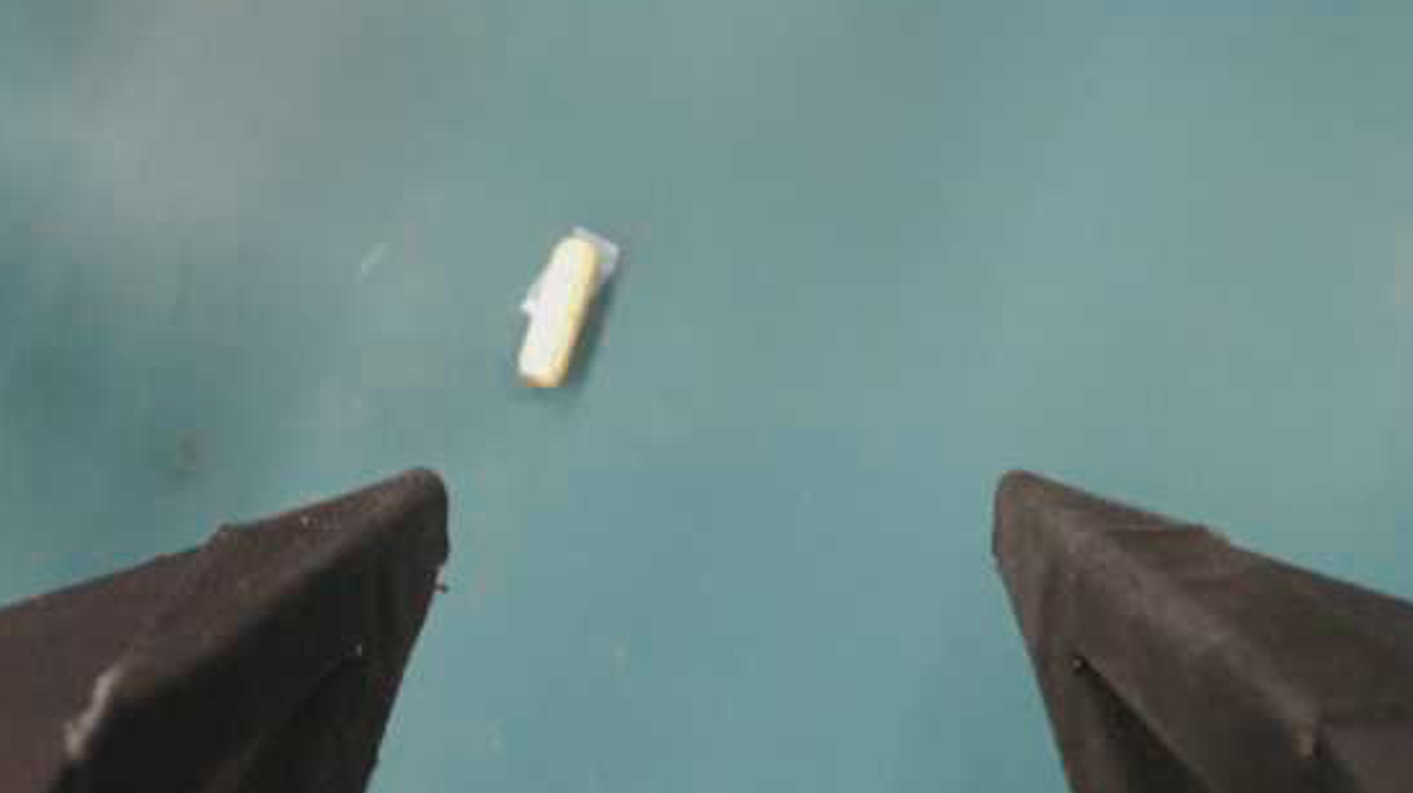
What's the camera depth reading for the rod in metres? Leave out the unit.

0.287

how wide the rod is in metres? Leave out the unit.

0.013

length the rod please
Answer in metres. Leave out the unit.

0.029

